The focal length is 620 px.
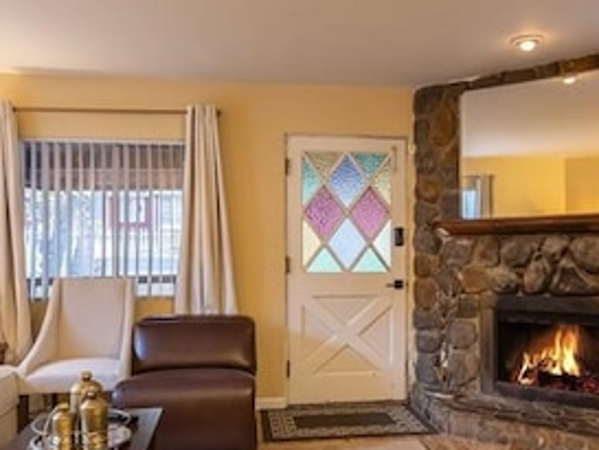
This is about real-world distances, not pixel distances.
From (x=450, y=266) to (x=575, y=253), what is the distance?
87cm

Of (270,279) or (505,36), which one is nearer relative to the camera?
(505,36)

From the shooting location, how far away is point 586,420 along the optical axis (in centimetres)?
344

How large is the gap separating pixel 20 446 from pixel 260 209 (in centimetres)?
263

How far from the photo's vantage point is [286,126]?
4662 mm

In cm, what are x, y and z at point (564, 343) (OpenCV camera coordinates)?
(171, 77, 388)

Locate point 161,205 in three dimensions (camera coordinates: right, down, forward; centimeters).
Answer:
(-98, -13, 450)

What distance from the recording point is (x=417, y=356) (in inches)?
180

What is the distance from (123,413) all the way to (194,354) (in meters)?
1.31

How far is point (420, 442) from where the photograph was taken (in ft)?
12.1

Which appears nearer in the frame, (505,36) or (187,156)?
(505,36)

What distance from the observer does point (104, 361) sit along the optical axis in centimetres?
395

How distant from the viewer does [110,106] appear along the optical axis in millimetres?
4498

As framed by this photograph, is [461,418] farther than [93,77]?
No

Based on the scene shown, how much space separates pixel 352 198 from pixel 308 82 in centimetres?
91

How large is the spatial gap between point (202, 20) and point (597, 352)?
119 inches

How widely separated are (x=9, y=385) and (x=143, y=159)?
1.82 meters

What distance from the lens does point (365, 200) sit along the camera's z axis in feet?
15.5

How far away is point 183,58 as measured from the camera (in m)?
4.03

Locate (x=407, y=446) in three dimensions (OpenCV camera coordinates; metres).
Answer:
(0.65, 1.33, 3.61)

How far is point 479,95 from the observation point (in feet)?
13.8
